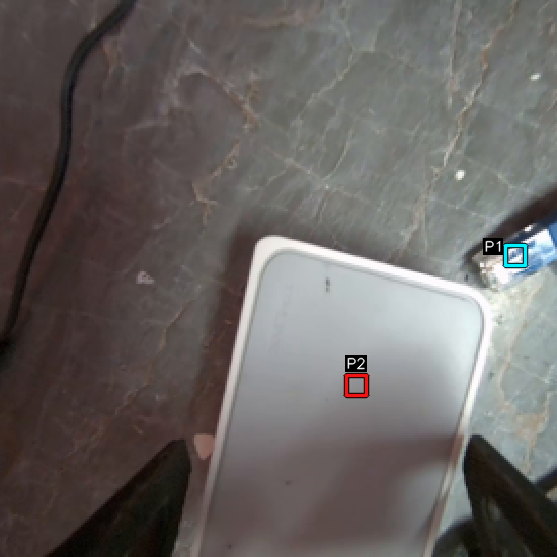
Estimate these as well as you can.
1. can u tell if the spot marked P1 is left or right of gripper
Right.
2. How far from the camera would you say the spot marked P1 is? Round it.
4 in, roughly.
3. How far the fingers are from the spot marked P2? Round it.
Distance is 1 in.
